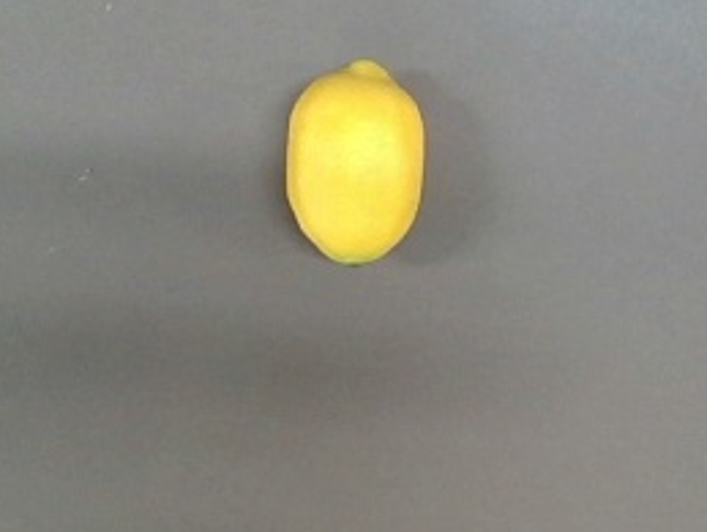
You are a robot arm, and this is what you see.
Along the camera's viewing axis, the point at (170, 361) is 55.5 centimetres out.
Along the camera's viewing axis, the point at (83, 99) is 53.2 centimetres out.
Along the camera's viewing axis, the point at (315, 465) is 55.7 centimetres out.
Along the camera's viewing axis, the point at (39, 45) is 52.9 centimetres out.
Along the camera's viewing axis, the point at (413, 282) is 52.9 centimetres out.
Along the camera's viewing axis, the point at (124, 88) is 52.8 centimetres out.
